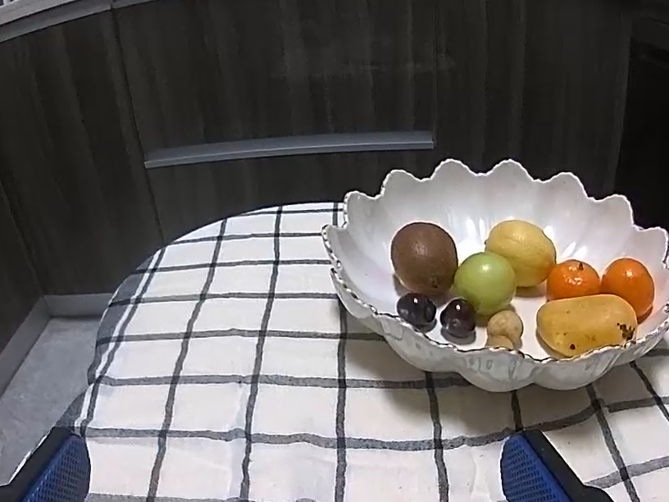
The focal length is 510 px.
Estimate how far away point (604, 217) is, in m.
0.395
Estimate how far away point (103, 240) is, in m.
1.105
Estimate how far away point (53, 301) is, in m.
1.223
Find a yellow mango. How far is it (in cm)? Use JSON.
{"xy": [586, 324], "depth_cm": 30.2}
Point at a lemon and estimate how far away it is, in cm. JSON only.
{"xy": [521, 252], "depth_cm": 36.9}
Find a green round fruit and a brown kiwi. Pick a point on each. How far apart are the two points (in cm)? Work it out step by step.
Green round fruit: pixel (484, 285), depth ≈ 35.0 cm
Brown kiwi: pixel (422, 256), depth ≈ 37.8 cm
Difference across the image ≈ 4.6 cm
Depth difference = 37.8 - 35.0 = 2.8 cm
Total distance = √(difference across the image² + depth difference²) = √(4.6² + 2.8²) = 5.4 cm
